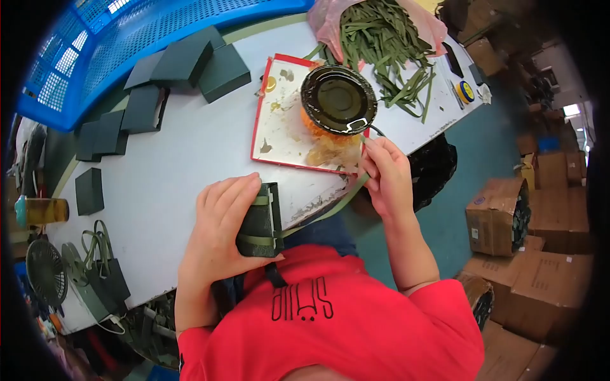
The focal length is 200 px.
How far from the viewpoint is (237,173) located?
0.309 m

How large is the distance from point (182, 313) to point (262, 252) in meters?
0.199

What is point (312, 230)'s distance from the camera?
0.463 meters

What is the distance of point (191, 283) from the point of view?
0.214m

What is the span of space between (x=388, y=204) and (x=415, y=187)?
0.828 metres

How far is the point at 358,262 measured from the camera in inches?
16.37

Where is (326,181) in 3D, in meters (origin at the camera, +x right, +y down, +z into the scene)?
(0.039, -0.018, 0.334)

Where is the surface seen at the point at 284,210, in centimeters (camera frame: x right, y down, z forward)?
(-3.3, 3.2, 32.1)

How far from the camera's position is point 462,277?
42.09 inches

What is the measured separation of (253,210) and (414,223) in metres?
0.227

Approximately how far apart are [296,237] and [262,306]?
0.224m

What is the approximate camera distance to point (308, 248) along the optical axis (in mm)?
427

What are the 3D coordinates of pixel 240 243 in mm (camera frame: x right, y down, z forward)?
(-82, 67, 234)

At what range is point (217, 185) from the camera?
0.762 feet

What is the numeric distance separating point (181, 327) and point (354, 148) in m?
0.440

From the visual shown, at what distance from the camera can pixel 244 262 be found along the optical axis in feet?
0.745

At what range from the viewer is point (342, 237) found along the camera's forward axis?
0.467m
